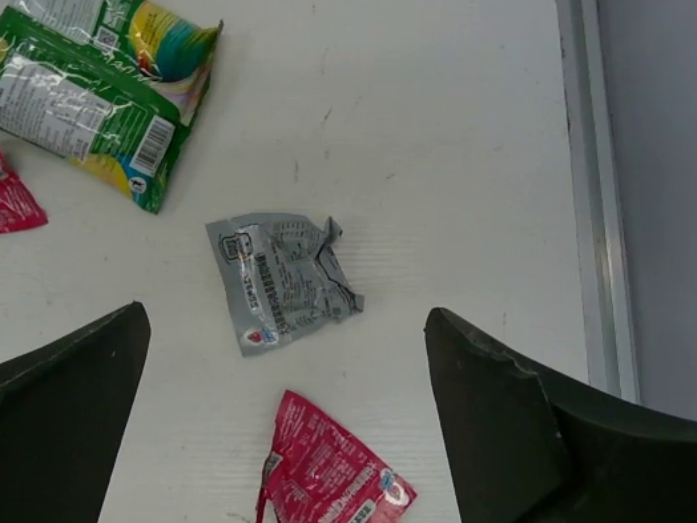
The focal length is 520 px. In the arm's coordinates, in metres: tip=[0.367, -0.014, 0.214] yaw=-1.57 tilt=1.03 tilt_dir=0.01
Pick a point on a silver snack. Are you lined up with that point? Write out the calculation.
Silver snack: at (277, 284)
Spot straight below the gripper: (304, 329)
Gap right in the image ≈ -0.017 m
Gap up in the image ≈ 0.027 m
Image right, in the arm's axes = (cos(yaw), sin(yaw)) = (cos(-1.57), sin(-1.57)) = (0.001, -1.000)
Image up, in the arm's axes = (-sin(yaw), cos(yaw)) = (1.000, 0.001)
Move = gap right × image right + gap up × image up = -0.017 × (0.001, -1.000) + 0.027 × (1.000, 0.001) = (0.027, 0.017) m
Goal = tip + move = (0.367, -0.014) + (0.027, 0.017) = (0.394, 0.003) m
Length of the move = √(0.027² + 0.017²) = 0.032 m
Lined up (within 0.02 m)? 0.032 ≥ 0.02, so no
